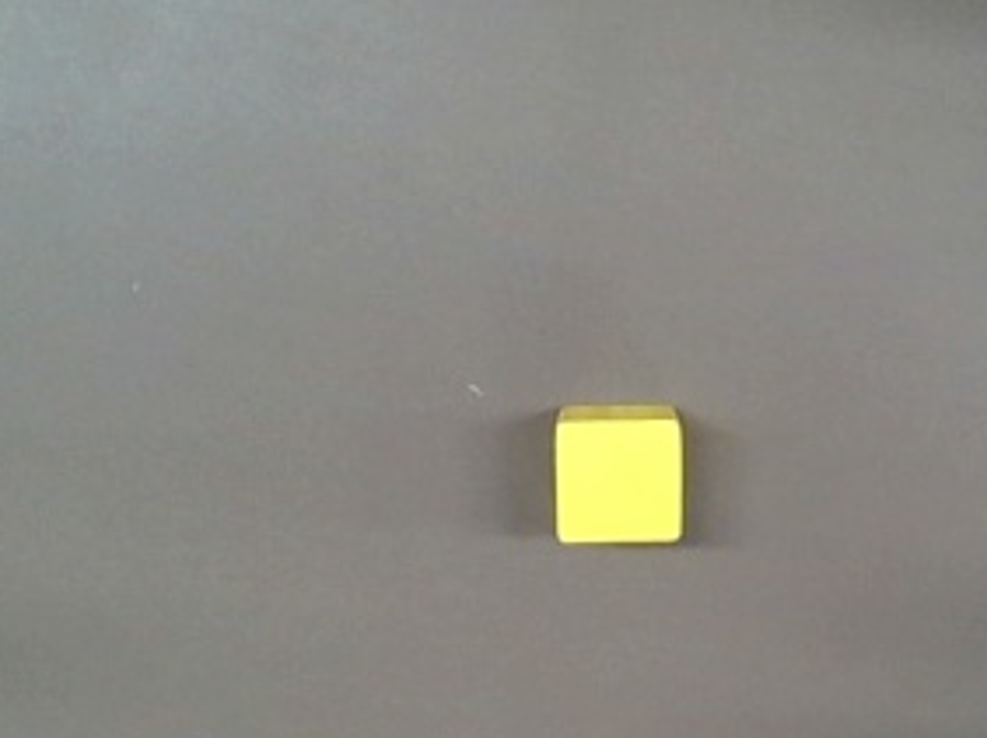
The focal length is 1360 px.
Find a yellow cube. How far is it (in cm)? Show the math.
Pixel: (614, 449)
Opposite edges: (617, 407), (617, 543)
Apparent size = 543 - 407 = 136 px
Actual size ≈ 5.4 cm
Distance from the camera = focal length · actual size / apparent size = 1360 · 5.4 / 136 = 54.0 cm
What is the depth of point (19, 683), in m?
0.602
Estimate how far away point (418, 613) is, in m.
0.598
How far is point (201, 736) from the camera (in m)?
0.606
